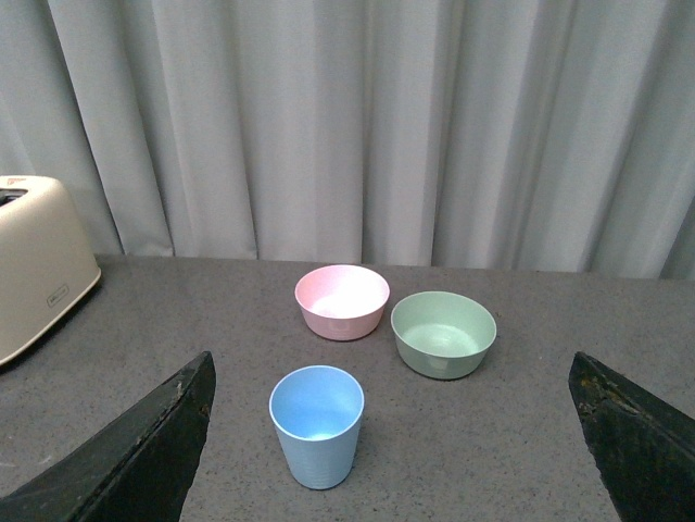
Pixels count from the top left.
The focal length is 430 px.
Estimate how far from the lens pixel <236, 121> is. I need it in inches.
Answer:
23.3in
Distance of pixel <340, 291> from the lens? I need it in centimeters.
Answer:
60.2cm
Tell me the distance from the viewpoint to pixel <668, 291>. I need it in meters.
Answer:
0.629m
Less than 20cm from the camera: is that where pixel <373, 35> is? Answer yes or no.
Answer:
no
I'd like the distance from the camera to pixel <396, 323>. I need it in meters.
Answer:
0.514m
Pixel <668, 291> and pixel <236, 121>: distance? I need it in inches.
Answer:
26.3in
